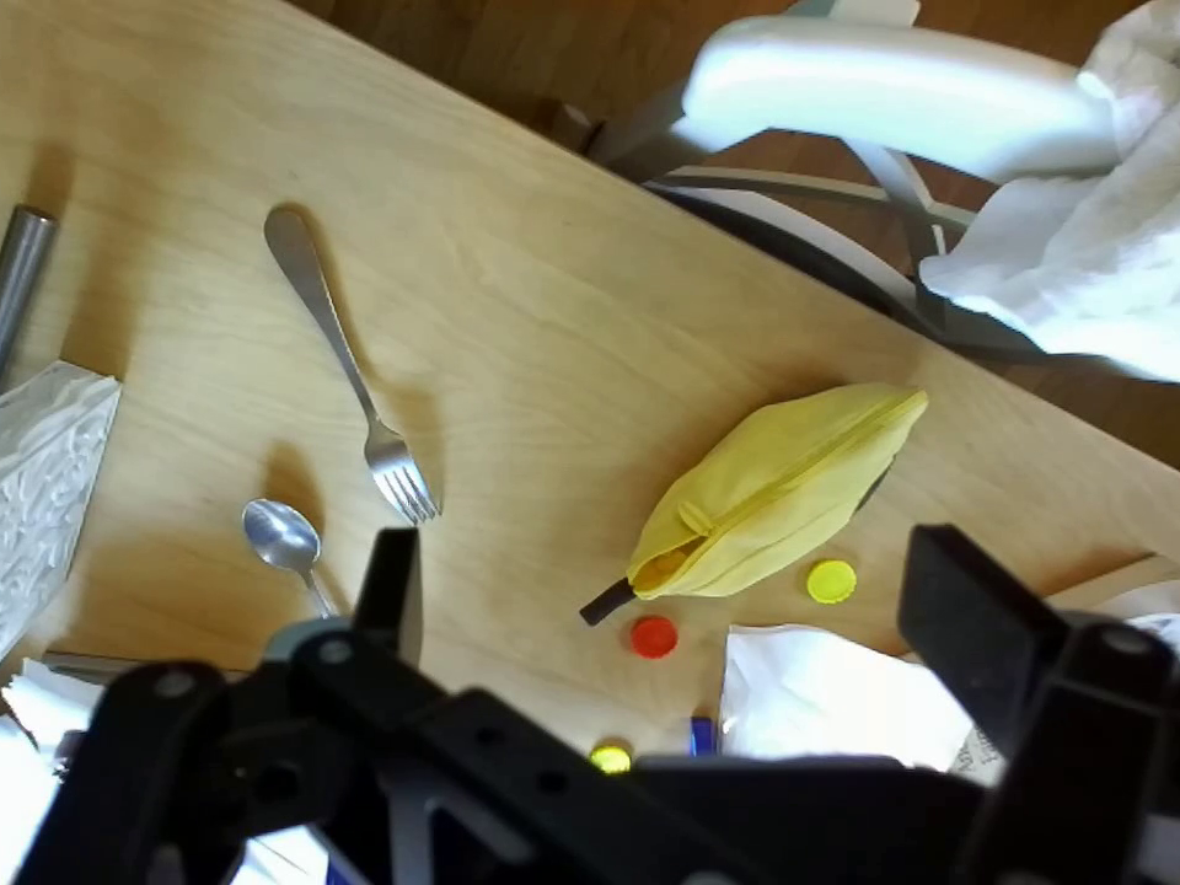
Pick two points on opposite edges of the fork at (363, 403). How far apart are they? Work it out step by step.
Actual span ~ 21.3 cm
Edges: (275, 208), (419, 524)
Apparent span = sqrt((419 - 275)**2 + (524 - 208)**2) = 347 px
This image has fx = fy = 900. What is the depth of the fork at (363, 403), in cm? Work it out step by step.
Depth = focal length * actual span / apparent span = 900 * 21.3 / 347 = 55.2 cm
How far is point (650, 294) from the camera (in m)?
0.533
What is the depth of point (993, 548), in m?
0.606
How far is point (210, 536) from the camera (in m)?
0.588
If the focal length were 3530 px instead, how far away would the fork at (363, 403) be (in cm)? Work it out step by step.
Depth = focal length * actual span / apparent span = 3530 * 21.3 / 347 = 216.7 cm
